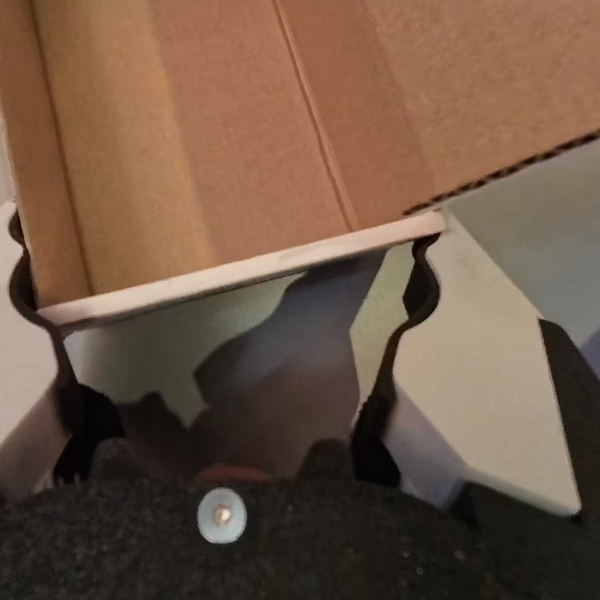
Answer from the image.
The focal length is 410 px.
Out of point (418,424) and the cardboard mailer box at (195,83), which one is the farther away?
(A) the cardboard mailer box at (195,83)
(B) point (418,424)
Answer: A
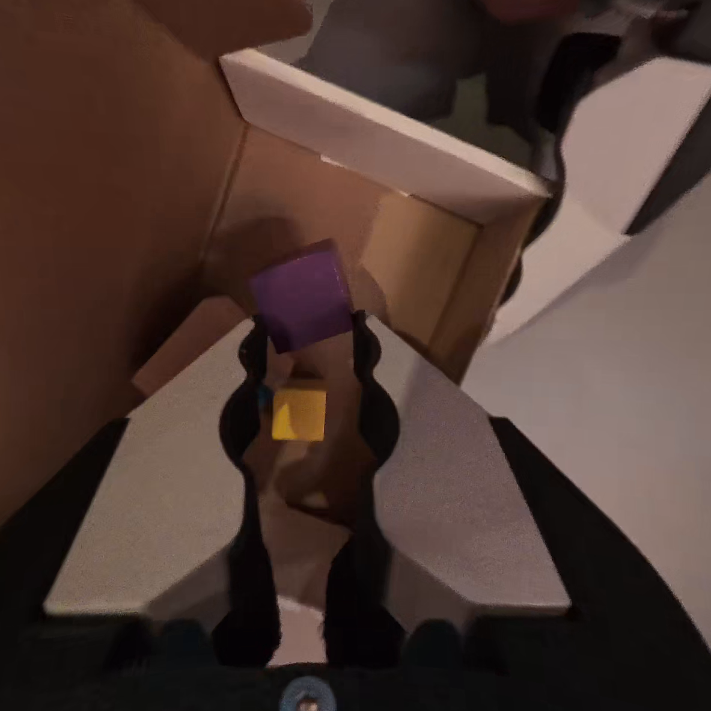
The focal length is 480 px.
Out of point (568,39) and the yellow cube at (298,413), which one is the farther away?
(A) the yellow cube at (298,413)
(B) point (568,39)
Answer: A
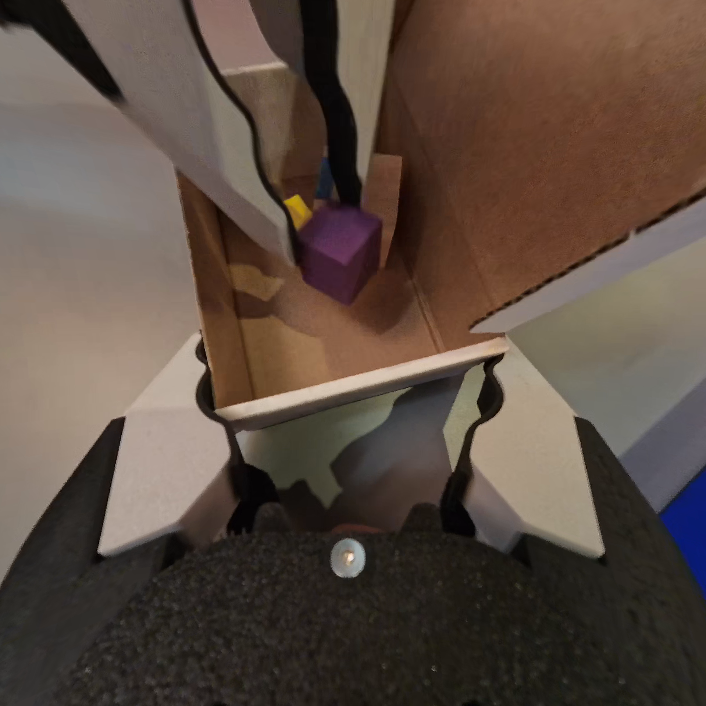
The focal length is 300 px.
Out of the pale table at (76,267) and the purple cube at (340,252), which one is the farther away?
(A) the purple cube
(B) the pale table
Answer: B
